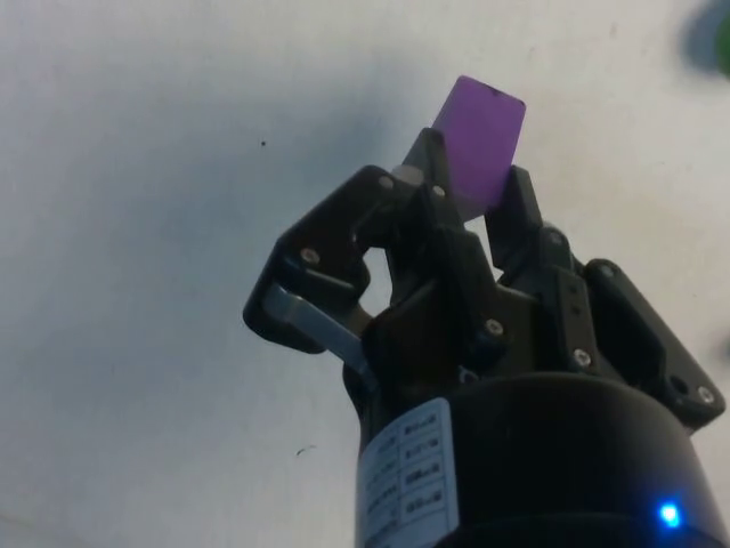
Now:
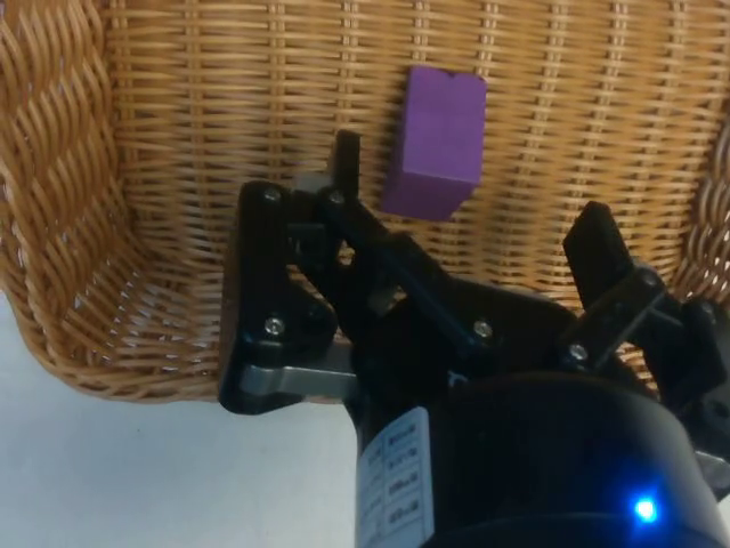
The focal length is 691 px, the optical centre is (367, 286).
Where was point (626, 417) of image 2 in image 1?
on the gripper
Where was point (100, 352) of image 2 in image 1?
out of view
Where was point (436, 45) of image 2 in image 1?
out of view
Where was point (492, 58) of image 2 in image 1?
out of view
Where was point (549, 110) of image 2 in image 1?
out of view
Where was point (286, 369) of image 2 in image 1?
moved
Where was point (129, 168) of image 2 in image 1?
out of view
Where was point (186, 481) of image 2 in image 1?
out of view
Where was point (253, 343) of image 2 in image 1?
moved
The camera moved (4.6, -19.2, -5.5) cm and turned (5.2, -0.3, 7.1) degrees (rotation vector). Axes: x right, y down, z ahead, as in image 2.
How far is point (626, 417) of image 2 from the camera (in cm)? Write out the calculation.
In image 1: it moves with the camera, so can't triangulate
Estimated depth ≈ 11.7 cm
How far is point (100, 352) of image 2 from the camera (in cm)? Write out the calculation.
In image 1: out of view, so can't triangulate
Estimated depth ≈ 26.5 cm
